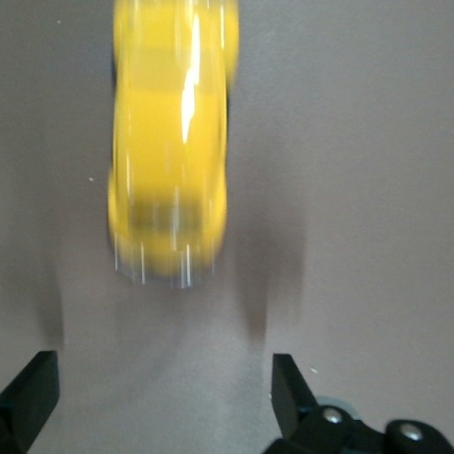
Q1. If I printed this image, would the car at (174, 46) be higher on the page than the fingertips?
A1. yes

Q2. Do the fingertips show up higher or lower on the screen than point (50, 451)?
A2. higher

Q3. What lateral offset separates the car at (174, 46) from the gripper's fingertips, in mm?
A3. right: 5

